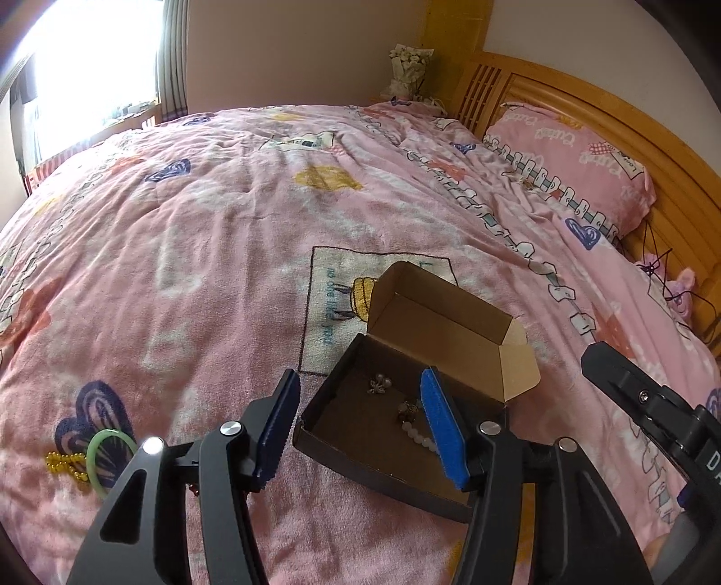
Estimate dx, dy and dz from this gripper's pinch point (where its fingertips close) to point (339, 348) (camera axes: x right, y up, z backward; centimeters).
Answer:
(-1.7, -0.1, -12.2)

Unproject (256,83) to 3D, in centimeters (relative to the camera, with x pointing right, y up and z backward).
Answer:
(-61.2, 136.0, -115.5)

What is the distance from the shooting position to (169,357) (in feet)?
0.689

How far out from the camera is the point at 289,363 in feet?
0.754

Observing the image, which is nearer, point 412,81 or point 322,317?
point 322,317

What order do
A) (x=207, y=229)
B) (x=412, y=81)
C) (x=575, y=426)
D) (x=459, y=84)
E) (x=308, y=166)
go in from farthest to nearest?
(x=412, y=81), (x=459, y=84), (x=308, y=166), (x=207, y=229), (x=575, y=426)

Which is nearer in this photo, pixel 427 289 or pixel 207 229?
pixel 427 289

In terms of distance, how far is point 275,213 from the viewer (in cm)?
37.5

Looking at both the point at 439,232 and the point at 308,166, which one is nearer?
the point at 439,232

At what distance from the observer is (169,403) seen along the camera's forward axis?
19.0 cm

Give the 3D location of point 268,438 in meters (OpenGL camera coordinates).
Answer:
(-0.028, -0.040, -0.076)

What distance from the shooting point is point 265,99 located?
1255mm

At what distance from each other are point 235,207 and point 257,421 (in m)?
0.382

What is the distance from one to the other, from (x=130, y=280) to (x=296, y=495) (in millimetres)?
308

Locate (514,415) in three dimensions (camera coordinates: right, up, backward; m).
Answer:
(0.157, -0.107, -0.234)

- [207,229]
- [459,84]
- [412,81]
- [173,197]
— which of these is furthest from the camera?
[412,81]

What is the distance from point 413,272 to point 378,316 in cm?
8.1

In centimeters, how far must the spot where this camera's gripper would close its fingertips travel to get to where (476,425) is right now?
6.5

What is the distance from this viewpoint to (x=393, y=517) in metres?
0.165

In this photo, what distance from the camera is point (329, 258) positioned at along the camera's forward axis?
0.327m

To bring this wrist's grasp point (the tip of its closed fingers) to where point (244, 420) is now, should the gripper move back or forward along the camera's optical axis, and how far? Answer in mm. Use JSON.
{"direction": "back", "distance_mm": 49}

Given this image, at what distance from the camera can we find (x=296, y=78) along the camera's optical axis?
119.7 cm

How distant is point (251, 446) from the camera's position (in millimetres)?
71

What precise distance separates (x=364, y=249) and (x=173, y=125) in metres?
1.054

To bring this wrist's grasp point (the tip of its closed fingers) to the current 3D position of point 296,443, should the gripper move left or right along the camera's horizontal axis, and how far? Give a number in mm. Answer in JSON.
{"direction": "left", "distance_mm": 41}

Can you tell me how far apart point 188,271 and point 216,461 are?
28.8 centimetres

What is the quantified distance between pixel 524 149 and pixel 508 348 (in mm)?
871
